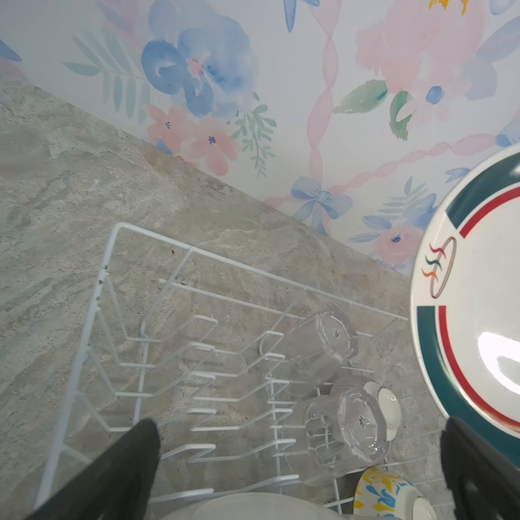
jaw tip to the dish rack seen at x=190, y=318 distance: 11.5 inches
